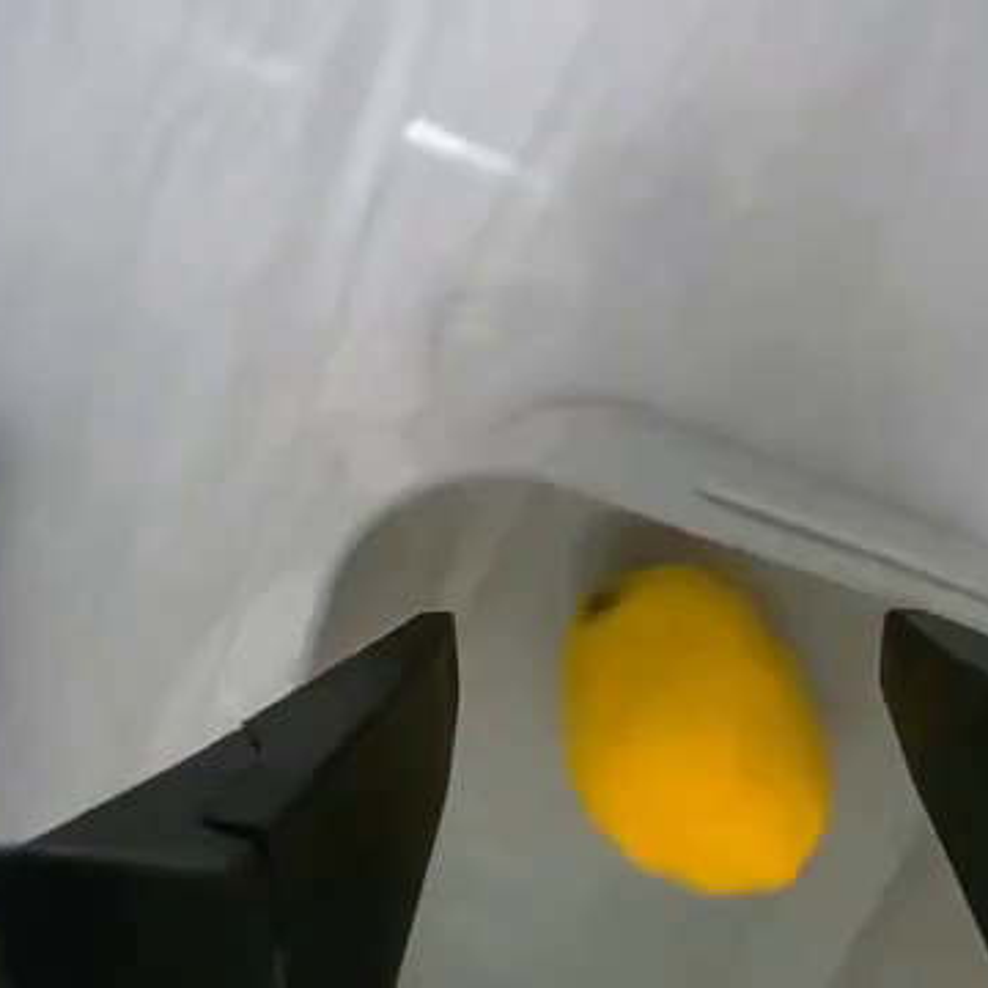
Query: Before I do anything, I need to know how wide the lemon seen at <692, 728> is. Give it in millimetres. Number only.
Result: 48
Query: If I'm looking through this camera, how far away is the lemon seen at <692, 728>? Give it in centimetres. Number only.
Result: 15.4
